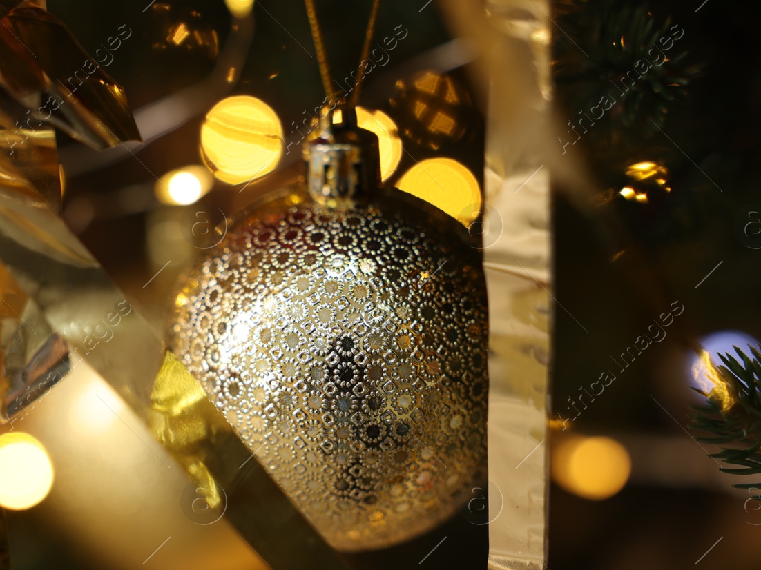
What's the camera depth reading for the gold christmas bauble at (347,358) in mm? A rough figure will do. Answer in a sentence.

The image puts the gold christmas bauble at (347,358) at a depth of 157 mm.

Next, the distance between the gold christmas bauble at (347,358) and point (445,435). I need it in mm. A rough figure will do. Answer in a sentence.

The Euclidean distance from the gold christmas bauble at (347,358) to point (445,435) measures 23 mm.

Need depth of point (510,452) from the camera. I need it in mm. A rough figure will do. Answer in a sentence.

From the viewpoint of this photo, point (510,452) is 155 mm away.

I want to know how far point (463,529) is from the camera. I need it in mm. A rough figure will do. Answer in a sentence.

Point (463,529) lies at roughly 211 mm from the camera.

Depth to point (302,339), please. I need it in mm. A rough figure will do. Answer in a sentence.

The depth of point (302,339) is 158 mm.

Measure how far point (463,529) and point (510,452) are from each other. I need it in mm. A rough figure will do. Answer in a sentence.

The 3D distance between point (463,529) and point (510,452) comes to 60 mm.

